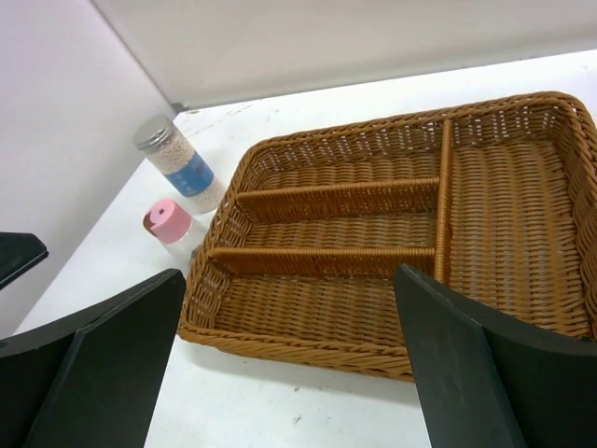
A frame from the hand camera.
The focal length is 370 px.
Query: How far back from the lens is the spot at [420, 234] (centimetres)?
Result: 39.1 cm
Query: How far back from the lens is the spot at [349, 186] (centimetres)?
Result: 40.4 cm
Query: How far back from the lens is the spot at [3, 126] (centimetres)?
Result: 62.1 cm
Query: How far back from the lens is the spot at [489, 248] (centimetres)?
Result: 35.1 cm
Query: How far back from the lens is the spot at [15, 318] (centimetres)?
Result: 65.5 cm
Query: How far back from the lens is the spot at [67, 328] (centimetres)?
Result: 8.6 cm
